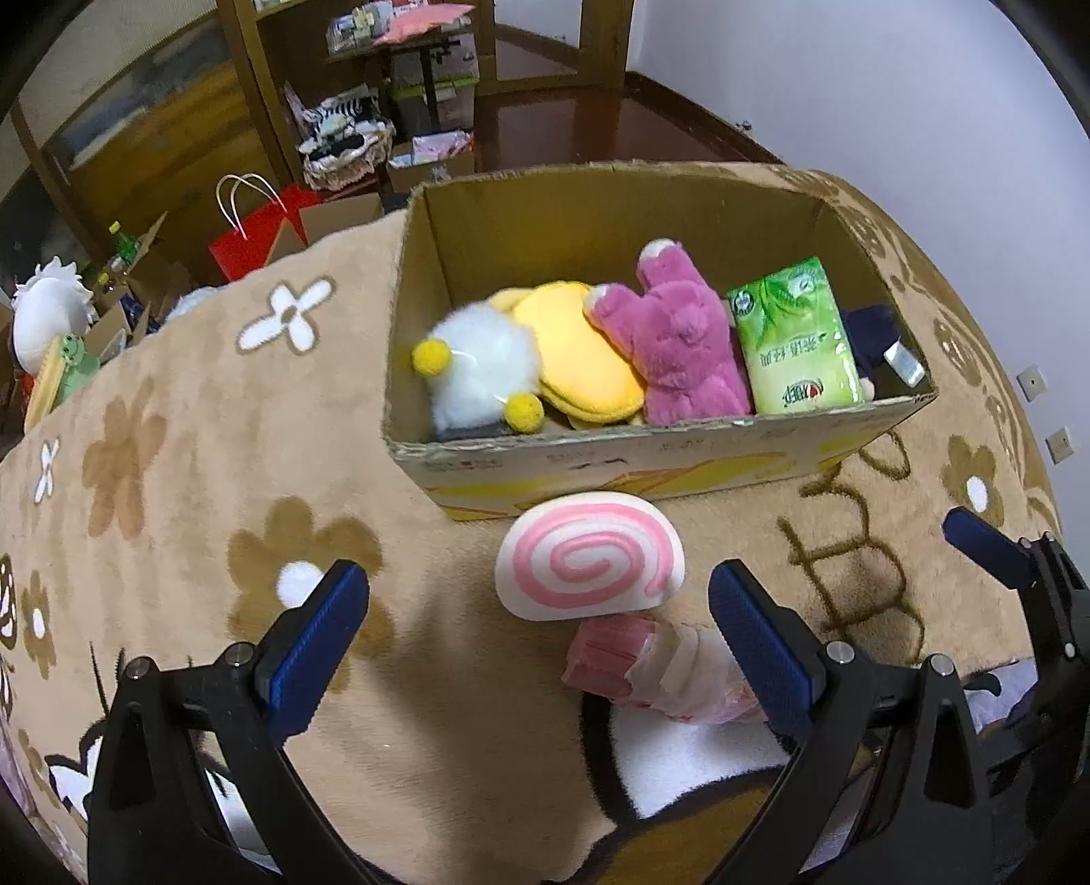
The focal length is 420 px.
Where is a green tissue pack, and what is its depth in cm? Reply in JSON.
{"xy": [798, 341], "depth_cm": 15.4}
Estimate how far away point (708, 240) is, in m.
0.221
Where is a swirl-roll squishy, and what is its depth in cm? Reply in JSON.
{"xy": [590, 566], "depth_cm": 16.2}
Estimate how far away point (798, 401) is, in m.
0.154
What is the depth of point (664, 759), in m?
0.168
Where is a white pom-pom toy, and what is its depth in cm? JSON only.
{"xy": [477, 368], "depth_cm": 17.2}
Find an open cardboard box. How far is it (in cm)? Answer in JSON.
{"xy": [614, 457], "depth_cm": 14.2}
